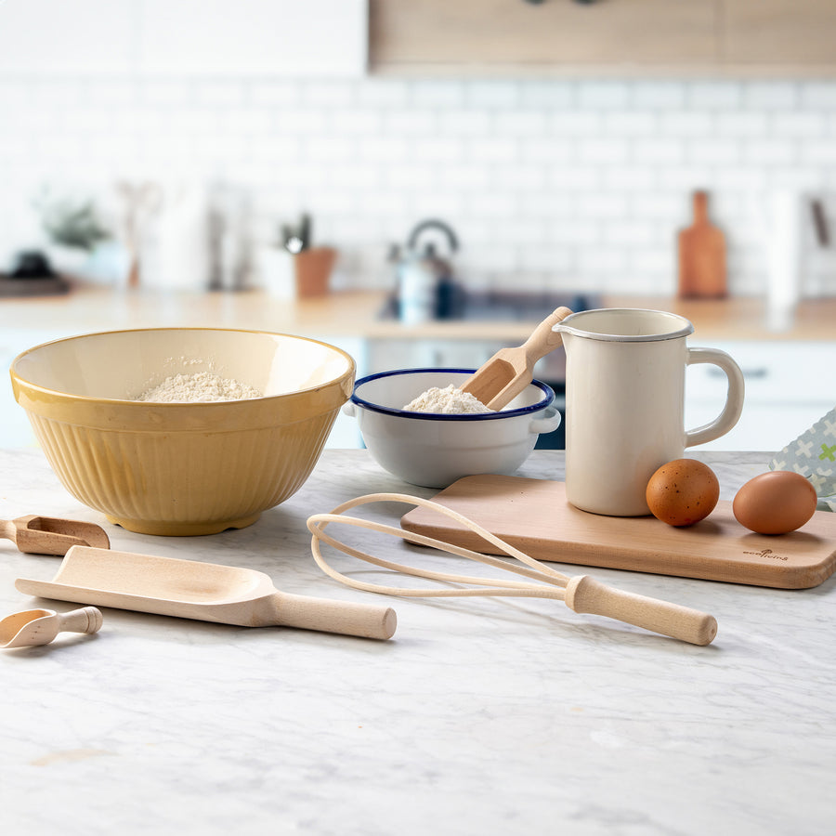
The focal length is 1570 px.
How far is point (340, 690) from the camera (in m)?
0.914
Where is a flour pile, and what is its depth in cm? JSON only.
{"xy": [199, 389], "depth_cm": 118.0}
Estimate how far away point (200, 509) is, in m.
1.101
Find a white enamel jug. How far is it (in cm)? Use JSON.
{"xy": [631, 403], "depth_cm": 110.2}
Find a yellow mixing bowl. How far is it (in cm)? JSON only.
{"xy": [180, 437], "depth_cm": 106.3}
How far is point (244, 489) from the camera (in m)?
1.102
